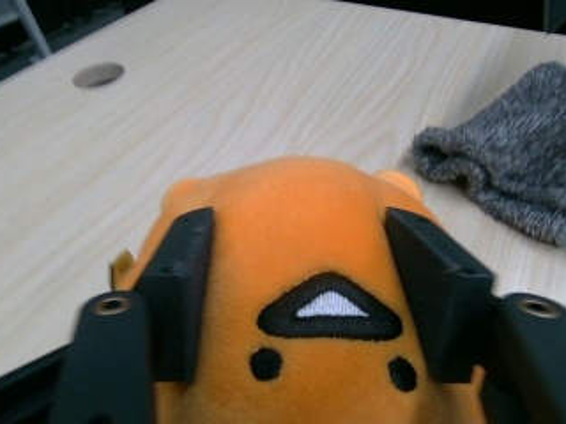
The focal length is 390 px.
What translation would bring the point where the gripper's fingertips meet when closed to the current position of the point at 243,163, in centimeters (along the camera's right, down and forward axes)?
(-3.2, -4.2, 15.5)

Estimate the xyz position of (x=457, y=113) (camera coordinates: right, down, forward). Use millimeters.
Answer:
(131, -74, 296)

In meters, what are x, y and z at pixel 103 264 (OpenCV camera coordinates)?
(-0.104, 0.030, 0.217)

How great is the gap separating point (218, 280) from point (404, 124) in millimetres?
244

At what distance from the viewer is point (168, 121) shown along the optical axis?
0.308 metres

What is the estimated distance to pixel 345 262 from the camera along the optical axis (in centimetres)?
8.6

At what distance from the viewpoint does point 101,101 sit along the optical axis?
1.091 feet

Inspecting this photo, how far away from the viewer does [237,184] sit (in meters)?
0.105

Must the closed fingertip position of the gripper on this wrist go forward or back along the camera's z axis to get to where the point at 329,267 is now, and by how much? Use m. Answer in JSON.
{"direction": "back", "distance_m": 0.029}

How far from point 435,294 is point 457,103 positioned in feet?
0.896

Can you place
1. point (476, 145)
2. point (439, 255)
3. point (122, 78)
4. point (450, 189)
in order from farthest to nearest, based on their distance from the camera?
point (122, 78), point (450, 189), point (476, 145), point (439, 255)

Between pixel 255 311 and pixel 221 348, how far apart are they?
0.010m

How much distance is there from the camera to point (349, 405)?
7.2 centimetres

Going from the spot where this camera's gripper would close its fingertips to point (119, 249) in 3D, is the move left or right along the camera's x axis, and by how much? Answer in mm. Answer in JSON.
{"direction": "left", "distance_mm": 101}

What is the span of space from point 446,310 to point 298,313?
0.028 metres

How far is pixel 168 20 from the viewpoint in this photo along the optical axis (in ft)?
1.449

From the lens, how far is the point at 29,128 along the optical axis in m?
0.312

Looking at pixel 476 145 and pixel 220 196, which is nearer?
pixel 220 196

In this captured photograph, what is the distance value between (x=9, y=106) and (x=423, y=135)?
0.352 metres

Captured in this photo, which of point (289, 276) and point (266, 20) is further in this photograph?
point (266, 20)

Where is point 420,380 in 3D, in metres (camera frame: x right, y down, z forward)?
(0.027, 0.033, 0.076)

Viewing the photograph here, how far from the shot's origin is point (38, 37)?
162.3 centimetres

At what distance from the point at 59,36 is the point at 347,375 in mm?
2211

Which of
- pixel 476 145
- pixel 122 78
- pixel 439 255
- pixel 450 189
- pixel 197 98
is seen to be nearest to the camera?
pixel 439 255

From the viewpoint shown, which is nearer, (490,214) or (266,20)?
(490,214)

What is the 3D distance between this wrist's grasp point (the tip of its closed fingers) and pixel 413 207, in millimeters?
38

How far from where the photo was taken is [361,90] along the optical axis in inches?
12.71
